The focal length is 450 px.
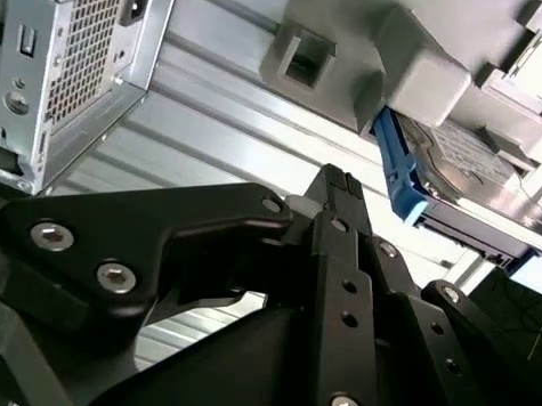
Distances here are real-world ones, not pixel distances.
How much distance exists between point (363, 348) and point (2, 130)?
0.183 meters

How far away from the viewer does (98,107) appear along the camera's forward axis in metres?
0.298

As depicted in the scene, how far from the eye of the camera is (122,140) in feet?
1.268

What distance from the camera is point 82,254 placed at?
0.075m

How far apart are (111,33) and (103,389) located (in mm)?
249

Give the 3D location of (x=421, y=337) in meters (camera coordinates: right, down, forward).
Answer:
(0.030, 0.027, 0.087)

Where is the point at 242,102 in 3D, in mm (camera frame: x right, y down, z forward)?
(-22, -78, 358)

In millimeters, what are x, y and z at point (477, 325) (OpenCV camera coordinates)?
(51, 30, 106)

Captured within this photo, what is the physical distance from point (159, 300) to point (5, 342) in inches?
1.13

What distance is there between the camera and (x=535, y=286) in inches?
8.84

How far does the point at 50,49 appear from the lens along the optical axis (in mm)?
175

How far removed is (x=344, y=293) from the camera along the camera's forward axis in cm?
9.0

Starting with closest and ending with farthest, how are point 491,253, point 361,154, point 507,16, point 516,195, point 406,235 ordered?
point 491,253
point 516,195
point 507,16
point 361,154
point 406,235

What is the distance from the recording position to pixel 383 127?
289mm

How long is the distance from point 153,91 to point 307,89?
12.9 centimetres

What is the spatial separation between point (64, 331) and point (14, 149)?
0.506 ft

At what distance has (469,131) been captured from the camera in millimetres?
331

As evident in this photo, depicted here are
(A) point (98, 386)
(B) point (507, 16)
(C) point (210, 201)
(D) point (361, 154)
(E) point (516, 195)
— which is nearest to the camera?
(A) point (98, 386)

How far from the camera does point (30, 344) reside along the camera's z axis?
7.0cm

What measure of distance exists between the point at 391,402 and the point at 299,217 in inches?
2.46

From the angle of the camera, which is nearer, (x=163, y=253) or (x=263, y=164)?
(x=163, y=253)

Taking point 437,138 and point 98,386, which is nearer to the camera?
point 98,386

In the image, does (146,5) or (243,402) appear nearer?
(243,402)
